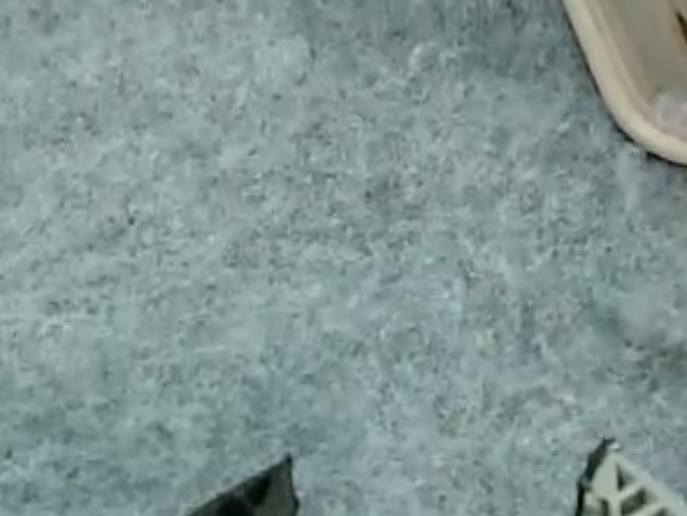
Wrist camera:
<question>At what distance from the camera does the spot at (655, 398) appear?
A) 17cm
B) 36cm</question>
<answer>A) 17cm</answer>
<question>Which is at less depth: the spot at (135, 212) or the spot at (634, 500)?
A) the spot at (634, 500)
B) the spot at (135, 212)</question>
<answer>A) the spot at (634, 500)</answer>
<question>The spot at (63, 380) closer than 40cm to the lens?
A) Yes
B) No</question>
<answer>A) Yes</answer>
